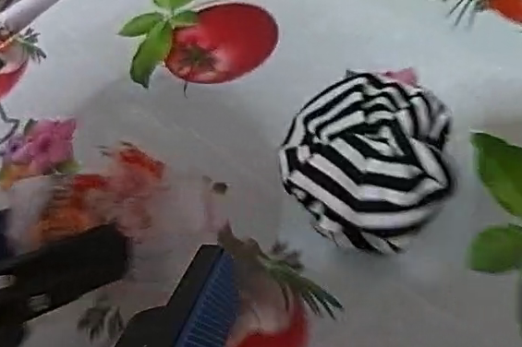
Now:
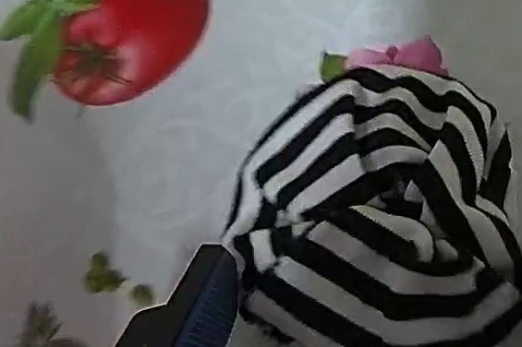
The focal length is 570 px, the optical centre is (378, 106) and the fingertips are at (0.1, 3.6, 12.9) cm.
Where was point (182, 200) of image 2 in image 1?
[252, 140]
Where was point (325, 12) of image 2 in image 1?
[349, 48]
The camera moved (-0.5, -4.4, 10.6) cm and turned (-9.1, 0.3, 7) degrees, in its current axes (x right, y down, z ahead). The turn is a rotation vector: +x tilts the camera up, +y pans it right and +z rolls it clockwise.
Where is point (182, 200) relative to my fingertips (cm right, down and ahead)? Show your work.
In image 1: (252, 140)
Lens distortion: significant, but it mostly cancels in the depth
Without the rotation = (252, 140) rotated by (9.1, -0.3, -7) degrees = (248, 65)
Parallax in y = 65 - 200 = -135 px
Pixels from centre = 65 - 106 = -41 px
Depth = (focal length * move down - pixels from centre * move ahead) / parallax = (570 * (-4.4) - (-41) * 10.6) / (-135) = (-2508 - (-434.6)) / (-135) = -2073.4 / (-135) = 15.4 cm
Right of the camera ≈ -5.6 cm
Down from the camera ≈ 2.7 cm
Offset = (right, down, depth) - fingertips = (-5.6, 2.7, 15.4) - (0.1, 3.6, 12.9) = (-5.7, -0.9, 2.5) cm
Between the fingers? no
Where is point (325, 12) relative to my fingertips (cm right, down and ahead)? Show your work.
In image 1: (349, 48)
Lens distortion: small
Without the rotation = (349, 48) rotated by (9.1, -0.3, -7) degrees = (332, -41)
Parallax in y = -41 - 12 = -53 px
Pixels from centre = -41 - 106 = -147 px
Depth = (focal length * move down - pixels from centre * move ahead) / parallax = (570 * (-4.4) - (-147) * 10.6) / (-53) = (-2508 - (-1558.2)) / (-53) = -949.8 / (-53) = 17.9 cm
Right of the camera = (x - centre x) * depth / focal length = (325 - 378) * 17.9 / 570 = -1.7 cm
Down from the camera = (y - centre y) * depth / focal length = (12 - 106) * 17.9 / 570 = -3.0 cm
Offset = (right, down, depth) - fingertips = (-1.7, -3.0, 17.9) - (0.1, 3.6, 12.9) = (-1.8, -6.6, 5.0) cm
Between the fingers? no
